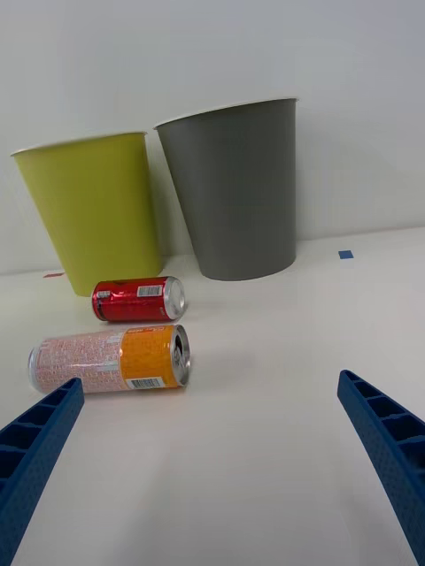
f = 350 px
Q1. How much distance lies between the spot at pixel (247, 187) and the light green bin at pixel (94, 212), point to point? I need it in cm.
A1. 21.9 cm

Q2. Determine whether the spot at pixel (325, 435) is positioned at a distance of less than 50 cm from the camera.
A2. yes

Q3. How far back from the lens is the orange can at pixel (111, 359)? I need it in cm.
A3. 28.2 cm

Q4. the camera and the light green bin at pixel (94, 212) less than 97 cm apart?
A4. yes

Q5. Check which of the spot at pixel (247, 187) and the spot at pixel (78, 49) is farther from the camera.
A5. the spot at pixel (78, 49)

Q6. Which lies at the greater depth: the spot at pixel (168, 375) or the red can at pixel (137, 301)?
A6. the red can at pixel (137, 301)

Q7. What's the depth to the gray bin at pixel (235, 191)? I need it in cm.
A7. 45.1 cm

